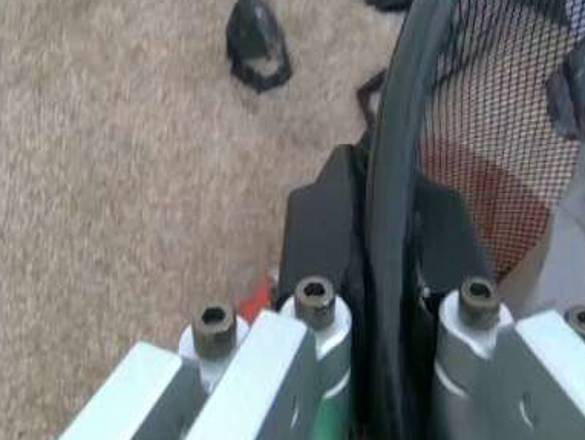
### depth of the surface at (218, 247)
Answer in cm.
35.8cm

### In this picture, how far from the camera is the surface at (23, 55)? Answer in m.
0.319m

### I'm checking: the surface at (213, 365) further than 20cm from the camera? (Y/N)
N

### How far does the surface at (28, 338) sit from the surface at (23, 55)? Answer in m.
0.131m

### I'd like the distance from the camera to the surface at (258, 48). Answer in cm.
40.0cm

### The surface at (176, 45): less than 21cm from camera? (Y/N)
N

